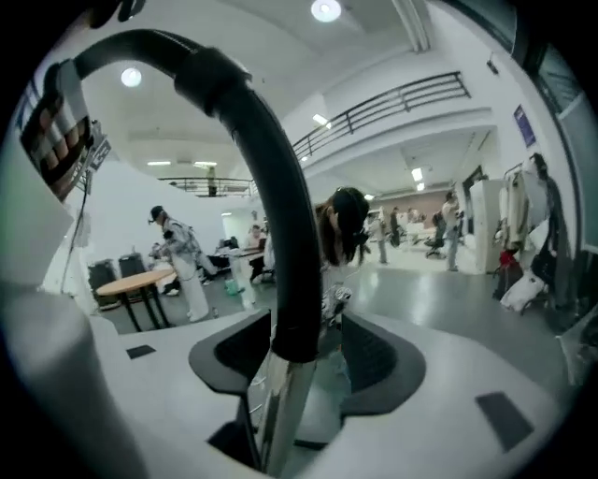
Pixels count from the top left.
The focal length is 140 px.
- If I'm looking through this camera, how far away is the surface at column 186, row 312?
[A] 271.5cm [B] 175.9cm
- [B] 175.9cm
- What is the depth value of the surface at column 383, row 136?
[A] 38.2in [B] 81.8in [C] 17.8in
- [B] 81.8in
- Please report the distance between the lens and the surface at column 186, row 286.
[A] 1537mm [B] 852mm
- [A] 1537mm
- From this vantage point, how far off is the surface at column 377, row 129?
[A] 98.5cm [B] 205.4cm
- [B] 205.4cm
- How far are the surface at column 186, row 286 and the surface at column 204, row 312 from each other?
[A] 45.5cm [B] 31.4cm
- [A] 45.5cm
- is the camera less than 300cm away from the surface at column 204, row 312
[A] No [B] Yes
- [B] Yes
